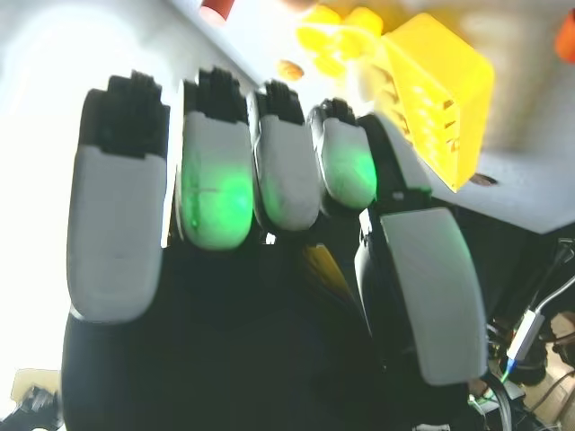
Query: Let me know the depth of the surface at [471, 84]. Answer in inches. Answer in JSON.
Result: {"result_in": 8.1}
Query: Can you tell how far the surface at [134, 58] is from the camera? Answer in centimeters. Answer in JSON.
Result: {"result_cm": 39.2}
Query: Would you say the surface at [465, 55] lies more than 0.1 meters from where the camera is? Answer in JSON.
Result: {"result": true}
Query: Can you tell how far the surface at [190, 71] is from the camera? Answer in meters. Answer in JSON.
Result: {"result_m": 0.435}
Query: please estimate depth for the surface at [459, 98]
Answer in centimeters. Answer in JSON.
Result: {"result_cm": 20.4}
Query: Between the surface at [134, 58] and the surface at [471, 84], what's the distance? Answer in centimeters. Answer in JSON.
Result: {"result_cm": 42.3}
